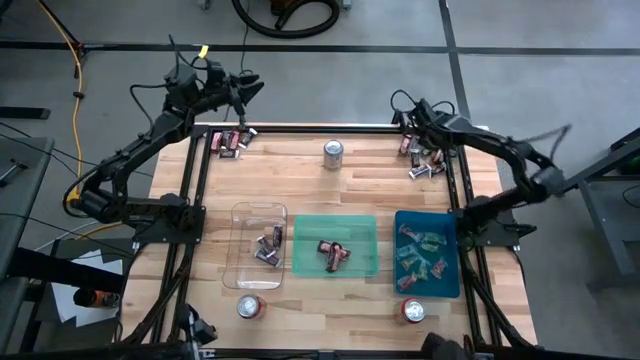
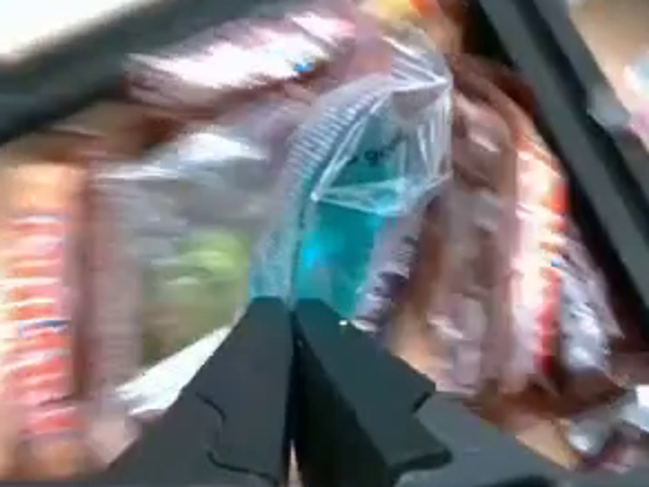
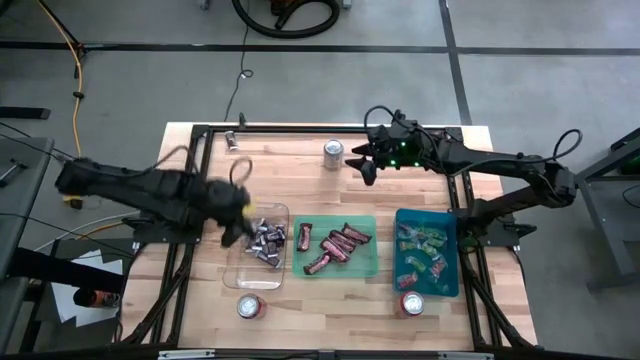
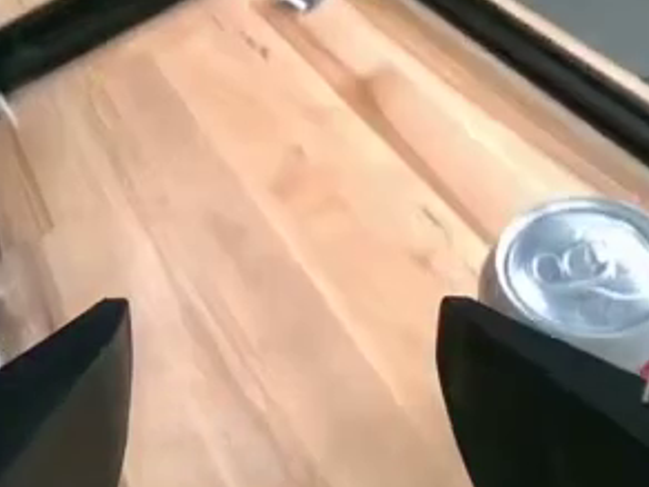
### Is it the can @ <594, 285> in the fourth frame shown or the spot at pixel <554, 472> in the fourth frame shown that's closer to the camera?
The spot at pixel <554, 472> in the fourth frame shown.

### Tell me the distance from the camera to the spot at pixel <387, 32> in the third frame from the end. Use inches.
7.3in.

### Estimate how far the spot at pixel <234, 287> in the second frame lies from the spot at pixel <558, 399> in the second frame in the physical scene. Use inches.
3.4in.

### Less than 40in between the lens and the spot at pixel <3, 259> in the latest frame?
Yep.

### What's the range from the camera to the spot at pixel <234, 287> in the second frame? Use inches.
7.1in.

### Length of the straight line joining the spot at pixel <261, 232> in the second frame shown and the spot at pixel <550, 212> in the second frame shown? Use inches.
2.8in.

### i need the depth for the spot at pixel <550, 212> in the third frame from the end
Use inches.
7.2in.

